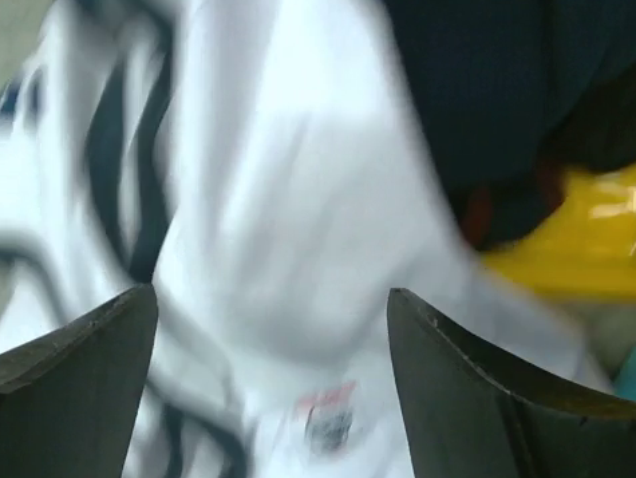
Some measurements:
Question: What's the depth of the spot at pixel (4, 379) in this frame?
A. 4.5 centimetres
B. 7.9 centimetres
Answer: B.

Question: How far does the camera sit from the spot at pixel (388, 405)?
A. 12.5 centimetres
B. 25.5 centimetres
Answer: B.

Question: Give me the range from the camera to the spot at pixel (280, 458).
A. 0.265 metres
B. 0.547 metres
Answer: A.

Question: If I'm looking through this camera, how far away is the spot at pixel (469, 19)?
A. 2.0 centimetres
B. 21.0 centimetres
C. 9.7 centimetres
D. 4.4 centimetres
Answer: B.

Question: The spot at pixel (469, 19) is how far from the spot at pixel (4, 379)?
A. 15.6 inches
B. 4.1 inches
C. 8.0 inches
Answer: C.

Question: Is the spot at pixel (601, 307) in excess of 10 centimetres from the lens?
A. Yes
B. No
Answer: A.

